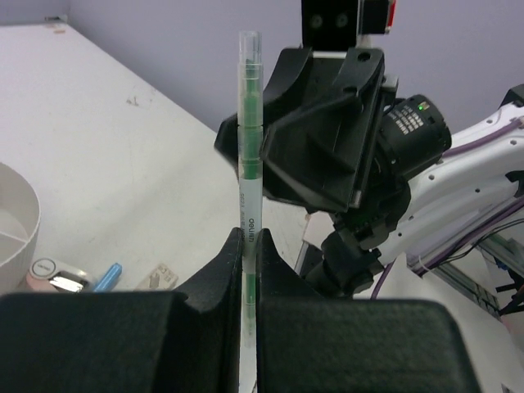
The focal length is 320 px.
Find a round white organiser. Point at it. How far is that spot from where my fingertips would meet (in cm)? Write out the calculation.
Where the fingertips would meet: at (249, 251), depth ≈ 14.8 cm
Round white organiser: at (19, 200), depth ≈ 32.0 cm
Ahead = object depth - fingertip depth = 32.0 - 14.8 = 17.2 cm
Right of the fingertips ≈ -24.3 cm
Down from the fingertips ≈ -2.3 cm
Distance = sqrt(ahead^2 + right^2 + down^2) = sqrt(17.2^2 + (-24.3)^2 + (-2.3)^2) = 29.9 cm
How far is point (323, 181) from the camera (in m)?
0.168
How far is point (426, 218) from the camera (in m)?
0.408
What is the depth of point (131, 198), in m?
0.484
